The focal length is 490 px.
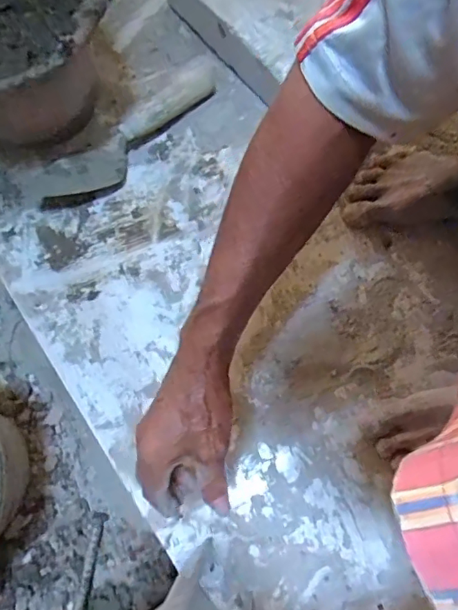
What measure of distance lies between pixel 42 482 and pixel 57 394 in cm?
11.1

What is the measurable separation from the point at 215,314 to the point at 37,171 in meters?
0.395

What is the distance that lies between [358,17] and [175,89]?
427mm

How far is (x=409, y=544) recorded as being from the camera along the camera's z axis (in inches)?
7.55

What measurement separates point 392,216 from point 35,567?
23.59 inches

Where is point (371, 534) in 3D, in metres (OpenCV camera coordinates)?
(0.148, 0.239, 0.511)

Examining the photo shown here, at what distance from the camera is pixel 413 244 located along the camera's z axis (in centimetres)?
59.1

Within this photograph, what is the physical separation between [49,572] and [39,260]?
0.376 metres

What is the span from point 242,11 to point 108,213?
296 mm

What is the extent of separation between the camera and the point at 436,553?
185 mm

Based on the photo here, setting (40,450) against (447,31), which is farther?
(40,450)

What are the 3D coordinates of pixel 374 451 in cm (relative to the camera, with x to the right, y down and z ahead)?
(15.7, 15.8, 52.9)

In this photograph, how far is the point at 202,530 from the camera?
51.7 cm

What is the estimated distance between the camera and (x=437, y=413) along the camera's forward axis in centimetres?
51.3

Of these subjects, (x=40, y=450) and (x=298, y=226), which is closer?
(x=298, y=226)

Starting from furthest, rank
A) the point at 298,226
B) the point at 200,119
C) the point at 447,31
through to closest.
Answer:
1. the point at 200,119
2. the point at 298,226
3. the point at 447,31

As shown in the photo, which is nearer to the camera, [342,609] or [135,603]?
[342,609]

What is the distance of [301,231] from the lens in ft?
1.209

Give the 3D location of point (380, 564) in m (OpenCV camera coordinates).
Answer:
(0.156, 0.267, 0.503)

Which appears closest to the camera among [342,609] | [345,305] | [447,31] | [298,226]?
[447,31]

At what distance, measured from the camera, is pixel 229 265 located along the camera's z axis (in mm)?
356

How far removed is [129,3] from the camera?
0.716 m

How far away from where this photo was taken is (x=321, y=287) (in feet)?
1.928
